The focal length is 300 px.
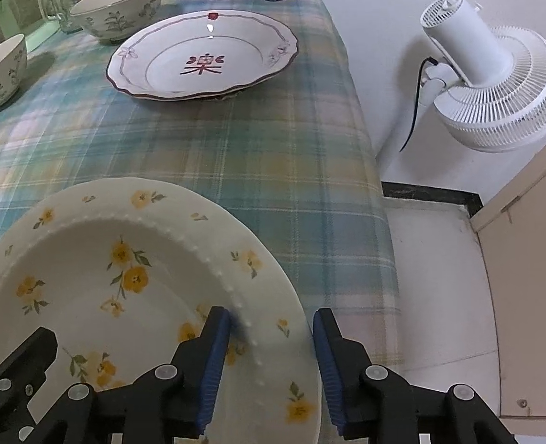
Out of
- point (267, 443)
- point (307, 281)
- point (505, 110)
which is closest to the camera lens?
point (267, 443)

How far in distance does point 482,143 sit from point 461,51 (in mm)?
153

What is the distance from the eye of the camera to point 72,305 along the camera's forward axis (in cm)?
12.6

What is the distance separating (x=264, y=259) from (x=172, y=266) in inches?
1.77

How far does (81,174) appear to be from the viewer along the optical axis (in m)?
0.191

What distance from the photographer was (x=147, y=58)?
24.5cm

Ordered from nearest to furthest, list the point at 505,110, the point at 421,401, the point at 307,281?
the point at 421,401 → the point at 307,281 → the point at 505,110

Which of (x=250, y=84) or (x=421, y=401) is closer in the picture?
(x=421, y=401)

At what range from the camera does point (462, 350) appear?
2.660 ft

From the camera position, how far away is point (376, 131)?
2.471 ft

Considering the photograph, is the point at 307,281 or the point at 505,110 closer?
the point at 307,281

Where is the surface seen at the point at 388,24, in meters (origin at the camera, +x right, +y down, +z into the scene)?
(0.233, -0.404, 0.468)

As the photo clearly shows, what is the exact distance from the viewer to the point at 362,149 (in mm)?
214

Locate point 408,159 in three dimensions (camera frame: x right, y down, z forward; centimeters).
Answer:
(43.8, -20.8, 87.3)

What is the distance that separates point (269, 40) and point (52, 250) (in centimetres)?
25.8

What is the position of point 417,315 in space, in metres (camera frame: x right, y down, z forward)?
(0.490, 0.307, 0.872)

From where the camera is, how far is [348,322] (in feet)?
0.504

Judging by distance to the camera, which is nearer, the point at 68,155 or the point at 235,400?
the point at 235,400

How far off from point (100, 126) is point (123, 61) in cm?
6.8

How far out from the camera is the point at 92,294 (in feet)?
0.424

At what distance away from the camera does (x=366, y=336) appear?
15.0cm

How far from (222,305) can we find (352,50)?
61.2 cm

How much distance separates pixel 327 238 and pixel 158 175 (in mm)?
121
